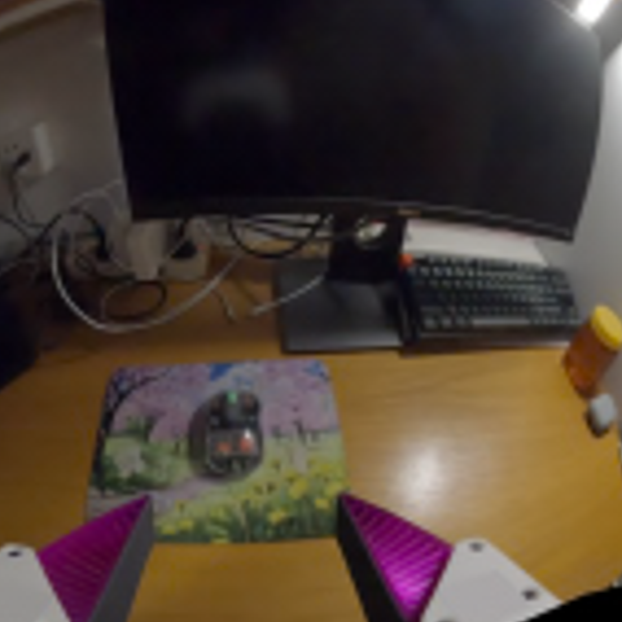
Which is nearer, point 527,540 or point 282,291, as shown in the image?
point 527,540

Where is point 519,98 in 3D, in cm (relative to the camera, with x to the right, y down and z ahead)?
(23.6, -23.5, 31.5)

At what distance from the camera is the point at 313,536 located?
12.29 inches

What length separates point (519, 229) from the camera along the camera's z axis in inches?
16.58

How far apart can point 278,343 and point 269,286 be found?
0.11m

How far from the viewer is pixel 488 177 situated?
14.74 inches

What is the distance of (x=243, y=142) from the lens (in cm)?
31.6

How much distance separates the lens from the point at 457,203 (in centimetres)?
39.1

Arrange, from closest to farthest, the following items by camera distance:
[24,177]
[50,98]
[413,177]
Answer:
1. [413,177]
2. [50,98]
3. [24,177]

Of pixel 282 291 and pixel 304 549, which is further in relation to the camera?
pixel 282 291

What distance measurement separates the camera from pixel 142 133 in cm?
28.9

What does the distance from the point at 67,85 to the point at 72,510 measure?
0.58 meters

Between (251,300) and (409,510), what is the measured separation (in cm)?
34.8

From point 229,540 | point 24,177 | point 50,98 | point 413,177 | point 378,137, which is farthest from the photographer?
point 24,177

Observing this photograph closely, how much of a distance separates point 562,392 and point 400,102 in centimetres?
45.7

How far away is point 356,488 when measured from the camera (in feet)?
1.17

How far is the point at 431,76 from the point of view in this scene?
0.30 m

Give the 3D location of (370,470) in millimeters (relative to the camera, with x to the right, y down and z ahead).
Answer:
(66, 162, 371)

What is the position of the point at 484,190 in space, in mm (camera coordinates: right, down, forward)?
(198, -138, 384)

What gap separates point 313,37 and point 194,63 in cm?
10.2

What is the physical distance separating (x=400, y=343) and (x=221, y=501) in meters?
0.30

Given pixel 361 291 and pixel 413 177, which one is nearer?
pixel 413 177

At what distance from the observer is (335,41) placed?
0.884ft
